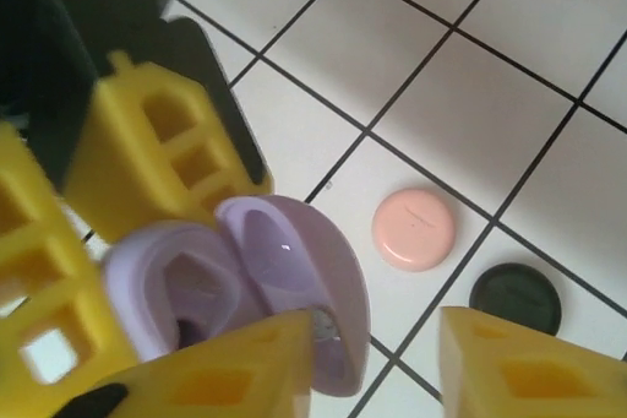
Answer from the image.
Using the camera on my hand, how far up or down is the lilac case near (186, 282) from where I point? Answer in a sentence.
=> The gripper's vertical error to the lilac case near (186, 282), expressed in its own frame, is 1.1 cm up.
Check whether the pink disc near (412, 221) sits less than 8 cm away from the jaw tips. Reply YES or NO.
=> NO
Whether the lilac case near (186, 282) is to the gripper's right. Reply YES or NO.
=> NO
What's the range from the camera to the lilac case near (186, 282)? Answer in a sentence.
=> Measured from the camera, the lilac case near (186, 282) is 9.0 cm away.
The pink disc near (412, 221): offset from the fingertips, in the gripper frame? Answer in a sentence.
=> The fingertips will meet the pink disc near (412, 221) after a gripper-frame move of 2.5 cm right, 8.6 cm down and 16.6 cm forward.
